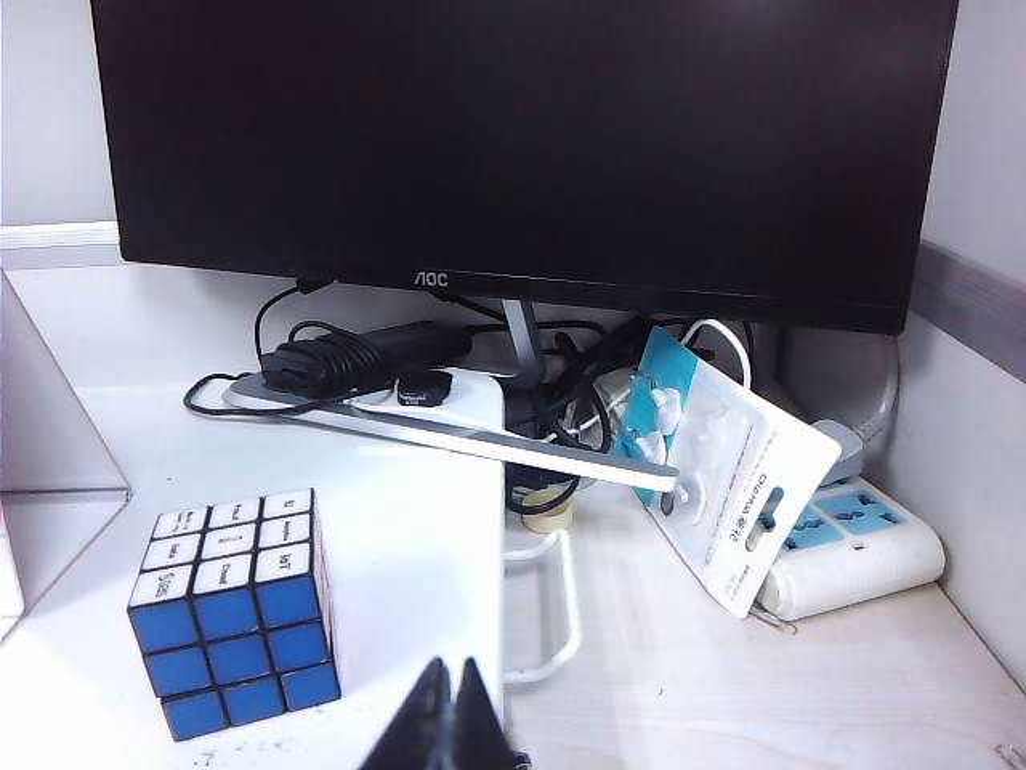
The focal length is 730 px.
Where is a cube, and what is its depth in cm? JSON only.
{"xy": [238, 608], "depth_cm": 24.1}
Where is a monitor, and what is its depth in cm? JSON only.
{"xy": [531, 145], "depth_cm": 41.8}
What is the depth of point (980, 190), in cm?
35.9
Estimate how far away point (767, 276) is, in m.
0.393
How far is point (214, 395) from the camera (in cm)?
53.6
